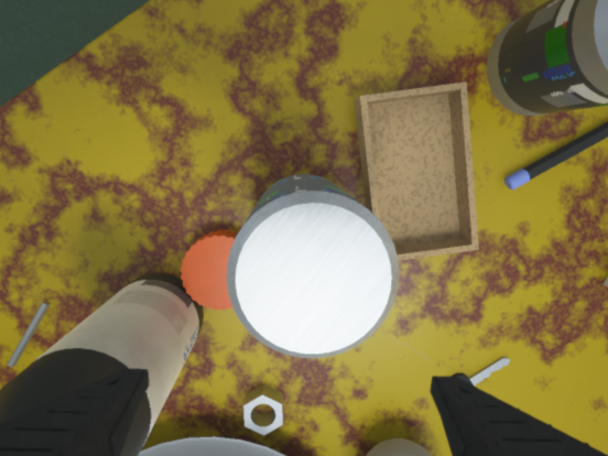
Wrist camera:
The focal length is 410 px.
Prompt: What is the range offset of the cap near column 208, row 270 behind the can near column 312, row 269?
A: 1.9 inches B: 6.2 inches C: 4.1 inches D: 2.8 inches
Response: C

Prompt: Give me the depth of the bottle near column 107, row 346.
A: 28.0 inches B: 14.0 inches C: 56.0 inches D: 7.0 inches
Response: D

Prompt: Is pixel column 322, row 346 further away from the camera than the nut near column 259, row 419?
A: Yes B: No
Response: B

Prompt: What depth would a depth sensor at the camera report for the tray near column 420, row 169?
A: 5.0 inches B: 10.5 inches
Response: B

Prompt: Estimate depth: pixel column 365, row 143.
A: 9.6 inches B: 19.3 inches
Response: A

